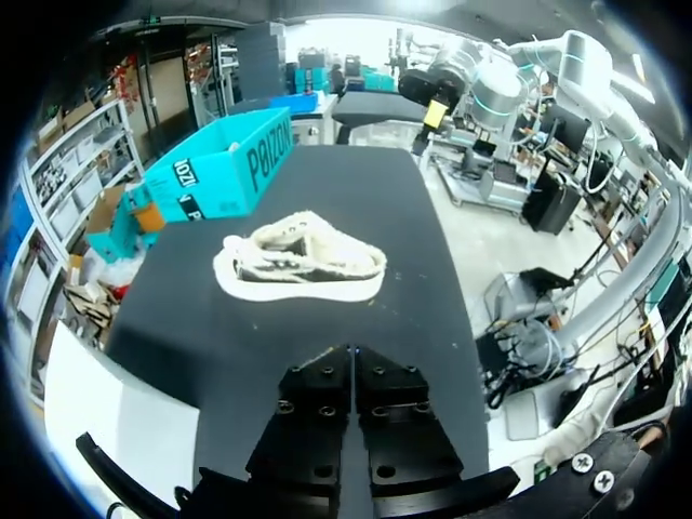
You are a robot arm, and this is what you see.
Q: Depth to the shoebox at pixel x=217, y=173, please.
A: 367 millimetres or so.
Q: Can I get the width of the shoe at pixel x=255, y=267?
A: roughly 119 millimetres
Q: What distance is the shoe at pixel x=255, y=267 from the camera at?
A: Around 287 millimetres.
